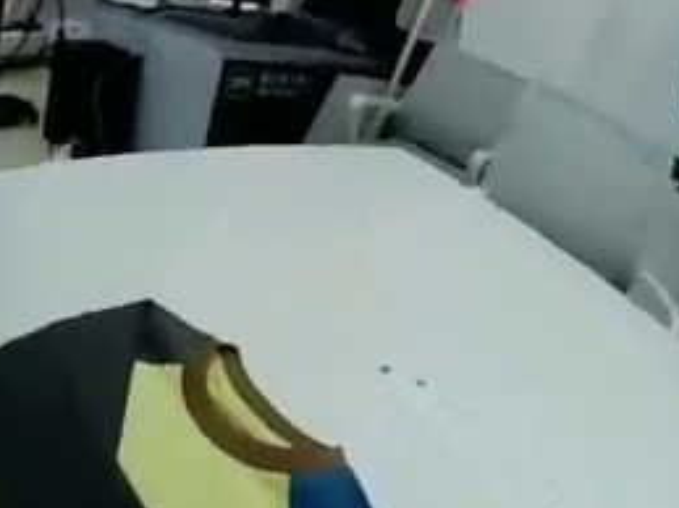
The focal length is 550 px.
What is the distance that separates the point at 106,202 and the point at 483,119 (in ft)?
6.661

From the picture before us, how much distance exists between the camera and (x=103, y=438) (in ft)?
0.986

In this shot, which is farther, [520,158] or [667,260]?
[667,260]

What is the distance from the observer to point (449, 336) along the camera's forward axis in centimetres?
55.2

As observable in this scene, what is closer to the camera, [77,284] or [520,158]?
[77,284]

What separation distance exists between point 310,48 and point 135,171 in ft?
6.028

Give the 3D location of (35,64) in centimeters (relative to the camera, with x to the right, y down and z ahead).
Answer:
(-235.8, -165.8, 379.9)

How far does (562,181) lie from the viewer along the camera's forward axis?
4.628ft

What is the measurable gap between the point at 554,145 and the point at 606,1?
4.096 feet

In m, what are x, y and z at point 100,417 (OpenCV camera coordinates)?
(-0.152, 0.099, 0.318)

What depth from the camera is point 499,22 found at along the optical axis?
237.0 centimetres

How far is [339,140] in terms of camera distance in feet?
7.924

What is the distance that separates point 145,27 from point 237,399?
8.010ft

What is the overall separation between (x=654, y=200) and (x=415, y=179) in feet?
2.581

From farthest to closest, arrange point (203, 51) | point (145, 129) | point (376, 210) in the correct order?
point (145, 129)
point (203, 51)
point (376, 210)

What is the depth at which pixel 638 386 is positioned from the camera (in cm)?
60.9

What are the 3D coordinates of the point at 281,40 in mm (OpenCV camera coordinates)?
(-238, -947, 2295)

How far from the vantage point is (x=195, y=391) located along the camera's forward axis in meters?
0.368

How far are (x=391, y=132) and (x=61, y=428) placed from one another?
7.922ft

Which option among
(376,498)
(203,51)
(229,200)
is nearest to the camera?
(376,498)

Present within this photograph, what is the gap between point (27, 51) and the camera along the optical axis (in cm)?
373.8

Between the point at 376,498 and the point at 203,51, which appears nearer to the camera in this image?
the point at 376,498

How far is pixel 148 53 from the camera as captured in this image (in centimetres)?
234.7
